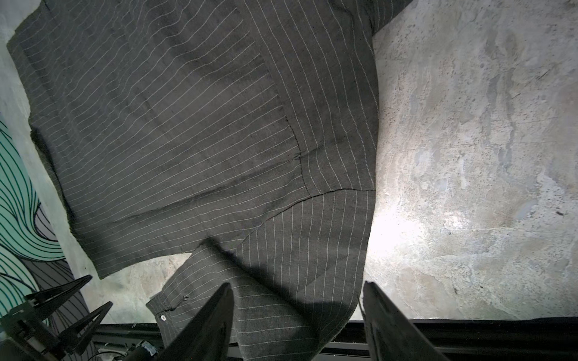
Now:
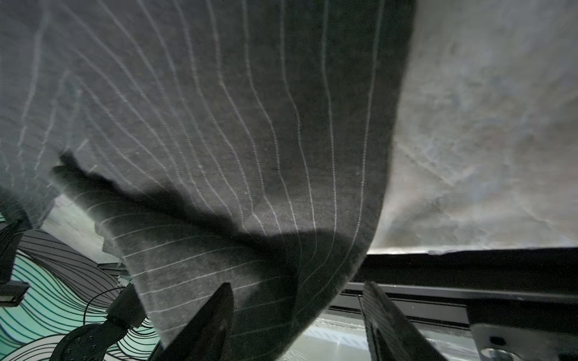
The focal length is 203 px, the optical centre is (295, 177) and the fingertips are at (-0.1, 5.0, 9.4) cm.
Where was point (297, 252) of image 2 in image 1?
[320, 313]
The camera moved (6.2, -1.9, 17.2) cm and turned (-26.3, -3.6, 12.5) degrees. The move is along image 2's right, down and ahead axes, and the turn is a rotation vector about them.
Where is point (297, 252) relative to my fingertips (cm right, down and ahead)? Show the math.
In image 1: (320, 313)
Lens distortion: small, but non-square pixels can throw off triangulation
Estimated depth ~ 12.2 cm
Right of the camera ~ 0.2 cm
Down from the camera ~ 4.2 cm
From the fingertips = (right, down, depth) - fingertips = (0.2, 4.2, 12.2) - (-0.1, 5.0, 9.4) = (0.3, -0.8, 2.8) cm
Would the fingertips close on that exact spot? no
